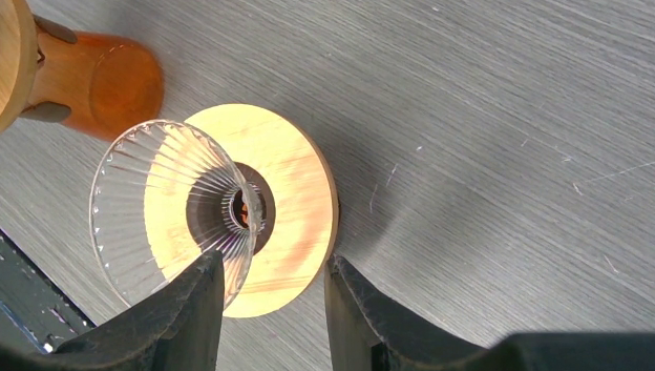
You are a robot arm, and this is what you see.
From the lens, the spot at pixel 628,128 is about 28.0 cm away.
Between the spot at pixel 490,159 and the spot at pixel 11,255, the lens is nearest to the spot at pixel 490,159.
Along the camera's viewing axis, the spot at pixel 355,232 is 32.7 cm out.
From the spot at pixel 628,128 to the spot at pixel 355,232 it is 17.3 cm.
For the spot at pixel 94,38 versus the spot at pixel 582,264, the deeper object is the spot at pixel 94,38.
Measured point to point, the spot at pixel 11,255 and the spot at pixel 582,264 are 50.3 cm apart.
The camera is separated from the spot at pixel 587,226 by 28.5 cm.
